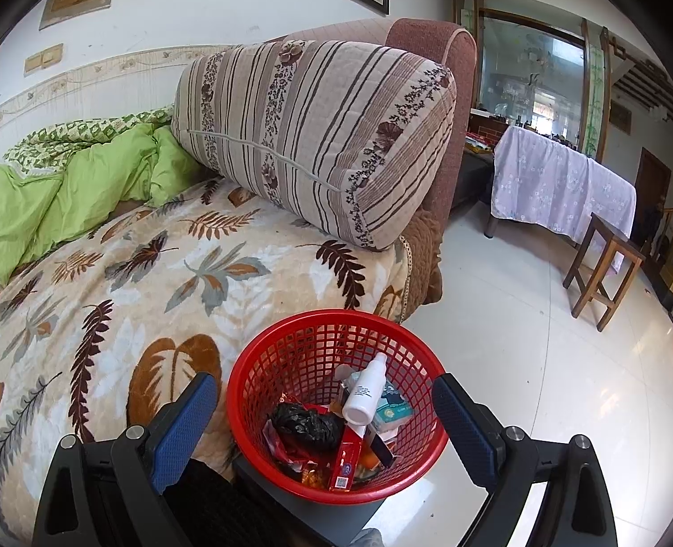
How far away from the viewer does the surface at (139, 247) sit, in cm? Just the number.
43.4
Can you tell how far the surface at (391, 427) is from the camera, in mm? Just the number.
249
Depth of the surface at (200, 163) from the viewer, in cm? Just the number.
74.0
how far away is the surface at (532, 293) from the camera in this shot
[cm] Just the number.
112.5
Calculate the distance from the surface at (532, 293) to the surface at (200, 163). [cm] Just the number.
153.4
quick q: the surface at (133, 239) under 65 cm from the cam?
Yes.
